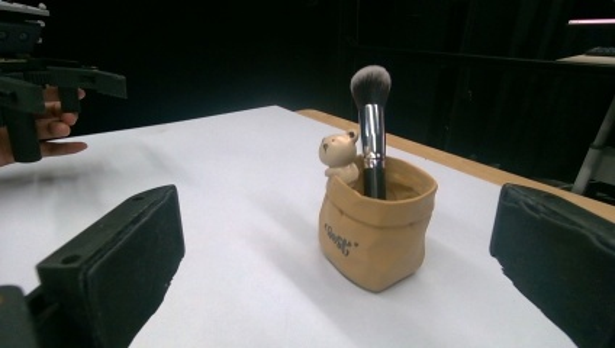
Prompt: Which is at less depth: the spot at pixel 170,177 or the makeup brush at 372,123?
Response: The makeup brush at 372,123

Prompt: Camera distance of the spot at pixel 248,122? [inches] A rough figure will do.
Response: 24 in

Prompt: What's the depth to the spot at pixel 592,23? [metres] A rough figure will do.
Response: 1.19 m

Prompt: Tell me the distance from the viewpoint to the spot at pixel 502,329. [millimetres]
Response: 202 mm

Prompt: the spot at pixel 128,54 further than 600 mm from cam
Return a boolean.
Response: True

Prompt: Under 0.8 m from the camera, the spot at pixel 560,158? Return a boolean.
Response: False

